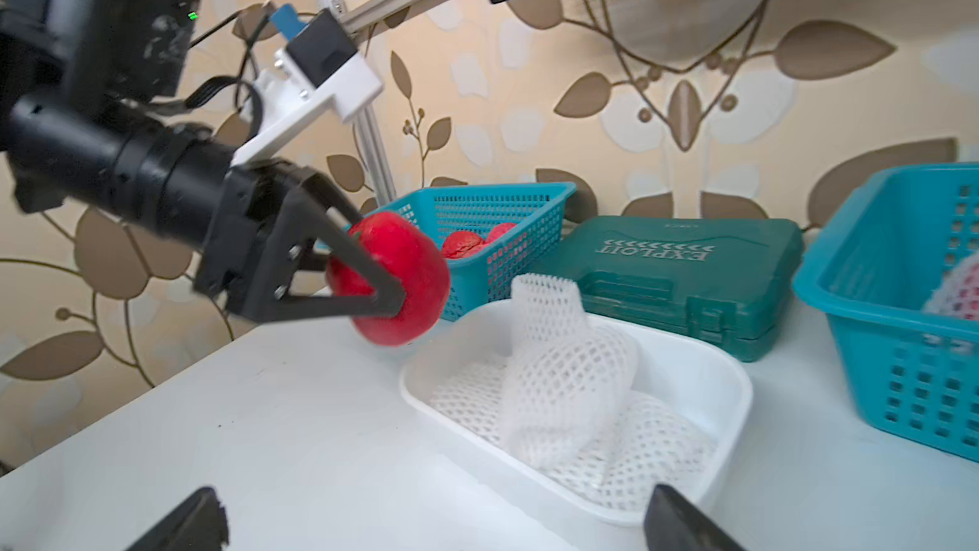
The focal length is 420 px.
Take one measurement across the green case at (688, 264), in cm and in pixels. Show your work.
Actual span ≈ 24.0 cm
Endpoints: (576, 229), (788, 297)
Apparent span = sqrt((788 - 576)^2 + (297 - 229)^2) = 223 px
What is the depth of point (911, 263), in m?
0.371
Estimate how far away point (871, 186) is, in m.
0.359
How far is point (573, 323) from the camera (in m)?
0.373
